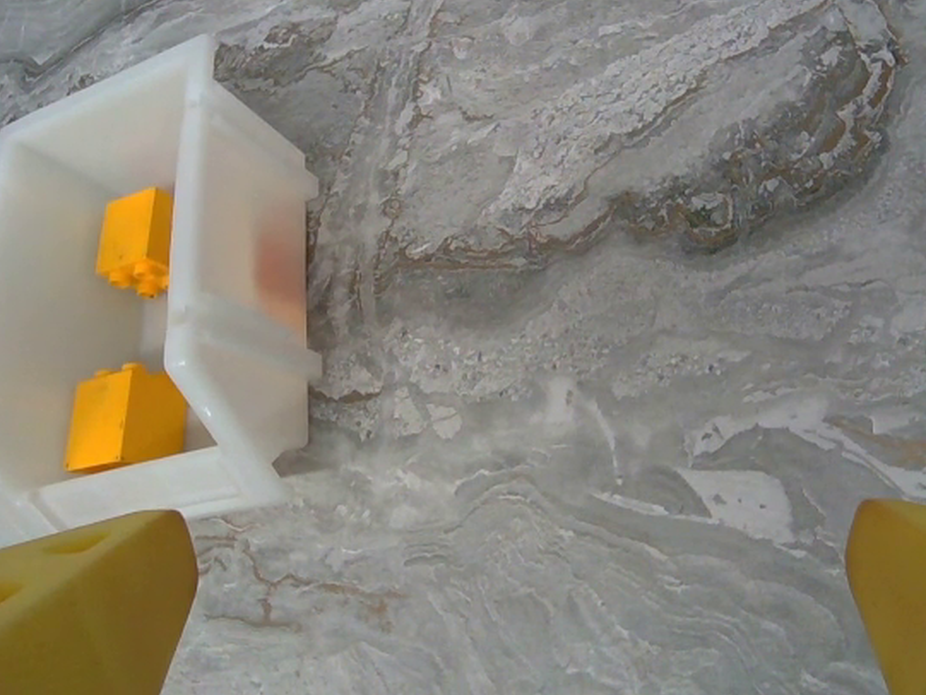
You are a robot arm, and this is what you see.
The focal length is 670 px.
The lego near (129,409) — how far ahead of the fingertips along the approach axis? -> 15.8 cm
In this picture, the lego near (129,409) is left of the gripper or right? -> left
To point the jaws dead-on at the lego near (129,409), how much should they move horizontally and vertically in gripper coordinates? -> 16.0 cm to the left, then 9.2 cm down
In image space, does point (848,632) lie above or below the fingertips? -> below
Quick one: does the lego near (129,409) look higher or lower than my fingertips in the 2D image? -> higher
